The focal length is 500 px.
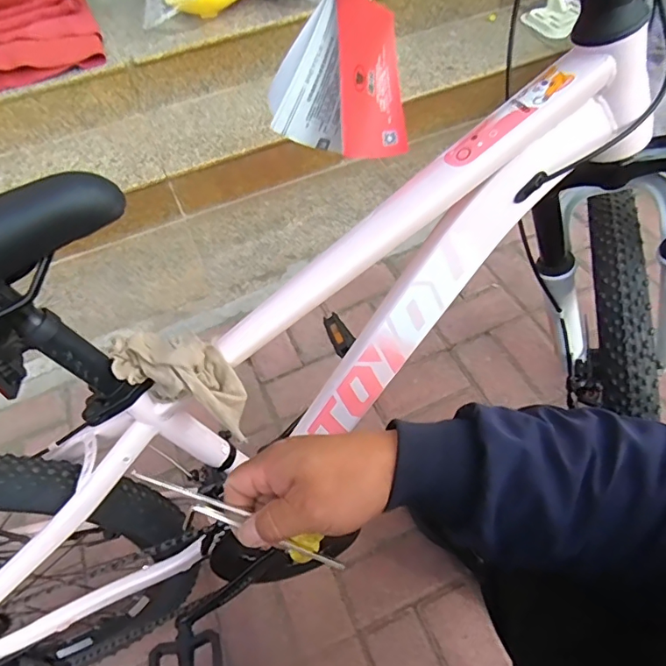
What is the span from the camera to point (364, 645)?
78.5 centimetres

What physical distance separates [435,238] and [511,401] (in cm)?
64.4

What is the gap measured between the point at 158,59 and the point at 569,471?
137.7 centimetres

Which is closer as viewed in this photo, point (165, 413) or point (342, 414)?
point (165, 413)

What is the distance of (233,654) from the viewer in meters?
0.789

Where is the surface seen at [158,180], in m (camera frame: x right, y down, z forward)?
(-0.437, -0.380, 1.257)

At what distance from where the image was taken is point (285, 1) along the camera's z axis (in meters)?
1.314

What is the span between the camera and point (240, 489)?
0.369 m

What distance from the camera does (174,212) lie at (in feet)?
4.453

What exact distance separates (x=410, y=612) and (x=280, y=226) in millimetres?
953

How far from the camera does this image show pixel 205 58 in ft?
4.373

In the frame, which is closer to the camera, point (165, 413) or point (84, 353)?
point (84, 353)

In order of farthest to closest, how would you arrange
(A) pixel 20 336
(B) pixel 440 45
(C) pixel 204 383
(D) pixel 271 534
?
(B) pixel 440 45 > (C) pixel 204 383 > (A) pixel 20 336 > (D) pixel 271 534

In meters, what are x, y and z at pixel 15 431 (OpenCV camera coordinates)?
(-0.657, 0.204, 1.043)

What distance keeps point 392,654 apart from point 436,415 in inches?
16.55

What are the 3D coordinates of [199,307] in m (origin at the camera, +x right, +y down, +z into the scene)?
(-0.325, -0.063, 1.223)

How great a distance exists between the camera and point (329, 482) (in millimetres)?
338

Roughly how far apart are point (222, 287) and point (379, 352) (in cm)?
82.2

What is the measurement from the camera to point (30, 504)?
49.6 cm

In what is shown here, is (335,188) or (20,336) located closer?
(20,336)

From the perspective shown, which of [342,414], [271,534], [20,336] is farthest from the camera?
[342,414]

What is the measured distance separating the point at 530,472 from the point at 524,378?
736 mm

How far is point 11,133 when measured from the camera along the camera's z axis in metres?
1.278
